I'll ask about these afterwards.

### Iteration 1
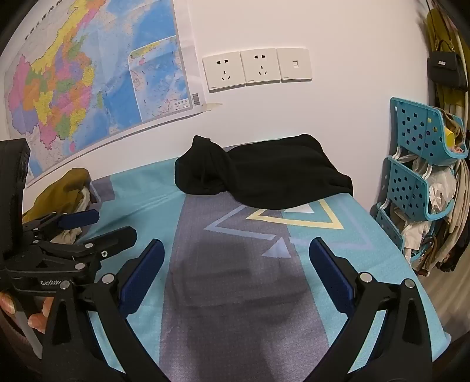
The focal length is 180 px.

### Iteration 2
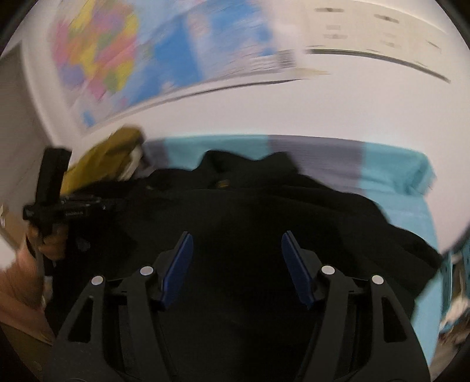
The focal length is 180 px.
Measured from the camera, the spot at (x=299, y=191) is 213 mm away.
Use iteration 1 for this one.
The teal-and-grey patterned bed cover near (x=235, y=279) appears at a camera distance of 194 mm.
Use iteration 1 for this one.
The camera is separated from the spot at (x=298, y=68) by 352 mm.
